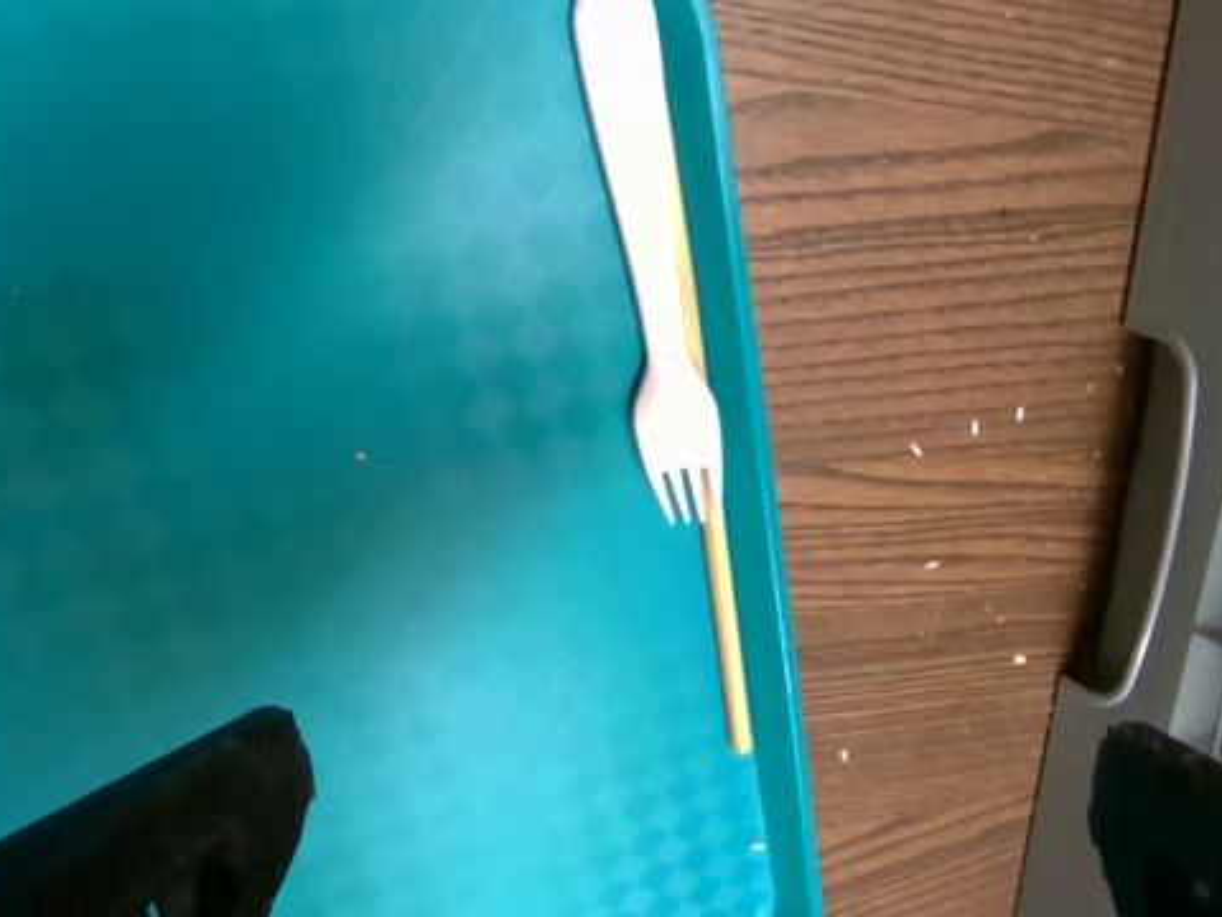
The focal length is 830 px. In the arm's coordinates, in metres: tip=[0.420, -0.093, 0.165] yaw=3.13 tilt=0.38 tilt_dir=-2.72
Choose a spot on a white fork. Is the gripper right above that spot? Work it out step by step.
White fork: pixel (617, 77)
Where the gripper would land: (511, 416)
Error right in the image ≈ 0.032 m
Error up in the image ≈ 0.092 m
Image right, in the arm's axes = (cos(yaw), sin(yaw)) = (cos(3.13), sin(3.13)) = (-1.000, 0.012)
Image up, in the arm's axes = (-sin(yaw), cos(yaw)) = (-0.012, -1.000)
Move = error right × image right + error up × image up = 0.032 × (-1.000, 0.012) + 0.092 × (-0.012, -1.000) = (-0.033, -0.092) m
Goal = tip + move = (0.420, -0.093) + (-0.033, -0.092) = (0.387, -0.185) m
Length of the move = √((-0.033)² + (-0.092)²) = 0.098 m
Lined up (within 0.02 m)? 0.098 ≥ 0.02, so no
